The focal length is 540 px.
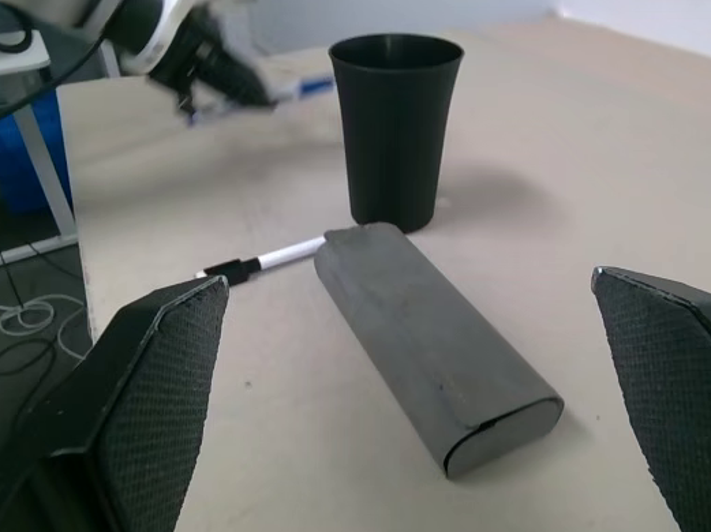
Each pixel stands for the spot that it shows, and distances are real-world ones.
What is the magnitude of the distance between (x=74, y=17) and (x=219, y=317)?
34.3cm

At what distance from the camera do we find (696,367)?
7.1 centimetres

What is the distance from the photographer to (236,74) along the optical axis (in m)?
0.43

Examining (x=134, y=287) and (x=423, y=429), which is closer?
(x=423, y=429)

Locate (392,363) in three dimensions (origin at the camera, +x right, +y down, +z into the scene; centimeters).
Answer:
(1.7, 4.5, 25.1)

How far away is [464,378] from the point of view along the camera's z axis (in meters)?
0.23

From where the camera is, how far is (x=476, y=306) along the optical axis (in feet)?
1.02

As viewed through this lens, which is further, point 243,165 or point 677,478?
point 243,165

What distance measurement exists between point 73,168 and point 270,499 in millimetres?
376

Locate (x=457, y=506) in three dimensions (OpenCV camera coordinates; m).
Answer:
(0.040, 0.093, 0.209)

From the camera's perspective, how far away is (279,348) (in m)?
0.29

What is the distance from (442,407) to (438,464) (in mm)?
24

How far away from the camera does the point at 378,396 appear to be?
25.5cm

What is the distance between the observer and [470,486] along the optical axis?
21.5 cm

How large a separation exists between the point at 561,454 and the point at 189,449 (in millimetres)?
188

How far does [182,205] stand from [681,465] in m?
0.39

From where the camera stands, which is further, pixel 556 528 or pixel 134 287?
pixel 134 287

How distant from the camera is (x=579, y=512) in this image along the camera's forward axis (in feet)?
0.67

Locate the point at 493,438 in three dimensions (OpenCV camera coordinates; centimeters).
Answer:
(5.6, 7.0, 21.8)

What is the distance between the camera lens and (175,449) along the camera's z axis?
0.246ft

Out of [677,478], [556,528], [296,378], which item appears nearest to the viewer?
[677,478]

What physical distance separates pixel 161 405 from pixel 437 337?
19.0 cm

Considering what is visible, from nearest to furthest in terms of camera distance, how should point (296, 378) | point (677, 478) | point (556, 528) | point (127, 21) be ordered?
point (677, 478)
point (556, 528)
point (296, 378)
point (127, 21)
